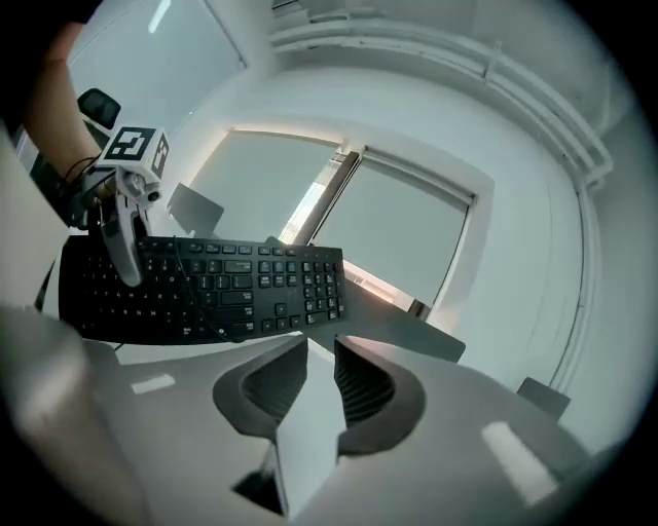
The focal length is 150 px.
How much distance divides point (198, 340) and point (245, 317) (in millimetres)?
60

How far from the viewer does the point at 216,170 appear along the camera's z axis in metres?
0.993

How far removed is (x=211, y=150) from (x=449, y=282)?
6.726 ft

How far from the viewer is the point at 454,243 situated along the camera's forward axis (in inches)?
25.80

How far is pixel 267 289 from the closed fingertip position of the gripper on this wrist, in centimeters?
11.1

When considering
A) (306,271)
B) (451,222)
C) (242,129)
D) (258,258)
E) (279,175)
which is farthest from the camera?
(242,129)

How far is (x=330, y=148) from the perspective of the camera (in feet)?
2.672

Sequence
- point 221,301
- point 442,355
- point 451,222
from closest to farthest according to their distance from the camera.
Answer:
point 221,301 < point 442,355 < point 451,222

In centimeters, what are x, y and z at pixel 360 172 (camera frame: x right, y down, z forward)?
(18.7, -51.0, 81.5)

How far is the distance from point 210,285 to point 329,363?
407 millimetres

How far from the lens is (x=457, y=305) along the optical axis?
1.582 ft

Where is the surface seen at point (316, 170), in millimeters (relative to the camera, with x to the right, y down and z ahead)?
(-66, -510, 800)

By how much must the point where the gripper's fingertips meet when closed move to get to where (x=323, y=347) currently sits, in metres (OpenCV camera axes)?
(-0.007, 0.221, 0.340)

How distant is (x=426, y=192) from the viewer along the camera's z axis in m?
0.722

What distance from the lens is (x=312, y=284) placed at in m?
0.224

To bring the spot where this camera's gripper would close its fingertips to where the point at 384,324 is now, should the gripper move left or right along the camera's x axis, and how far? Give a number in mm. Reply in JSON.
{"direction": "right", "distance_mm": 171}

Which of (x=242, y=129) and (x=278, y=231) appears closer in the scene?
(x=278, y=231)

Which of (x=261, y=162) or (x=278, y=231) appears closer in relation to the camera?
(x=278, y=231)

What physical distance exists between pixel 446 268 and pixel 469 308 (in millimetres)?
266

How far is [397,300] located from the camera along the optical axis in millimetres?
744

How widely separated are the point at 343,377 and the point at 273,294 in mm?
137

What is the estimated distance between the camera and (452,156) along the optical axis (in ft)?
1.760

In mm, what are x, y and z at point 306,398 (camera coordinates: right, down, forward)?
(-43, 280, 252)

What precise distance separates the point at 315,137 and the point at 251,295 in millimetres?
1086

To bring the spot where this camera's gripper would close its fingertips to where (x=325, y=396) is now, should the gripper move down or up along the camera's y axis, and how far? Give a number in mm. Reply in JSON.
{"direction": "down", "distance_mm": 247}

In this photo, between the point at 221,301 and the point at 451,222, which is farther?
the point at 451,222

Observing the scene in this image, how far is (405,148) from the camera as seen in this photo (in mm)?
662
